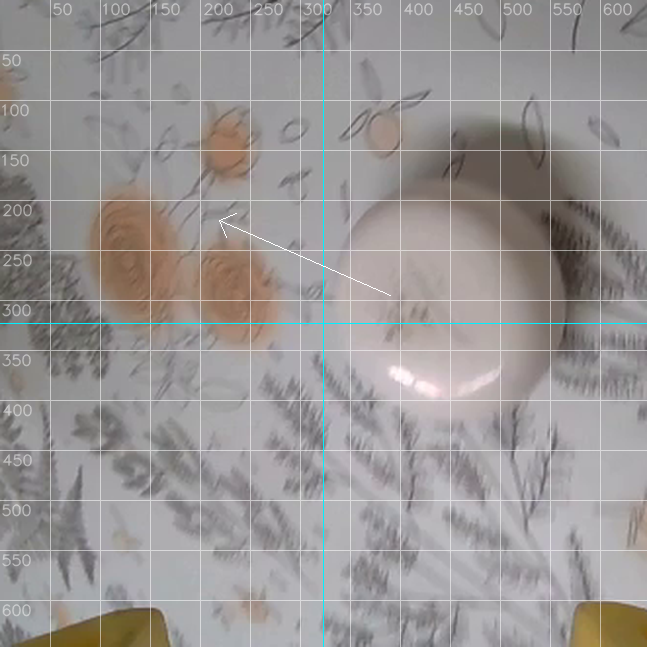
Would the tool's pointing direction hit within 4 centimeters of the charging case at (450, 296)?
yes
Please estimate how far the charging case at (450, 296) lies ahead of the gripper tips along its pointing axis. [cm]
6.5 centimeters
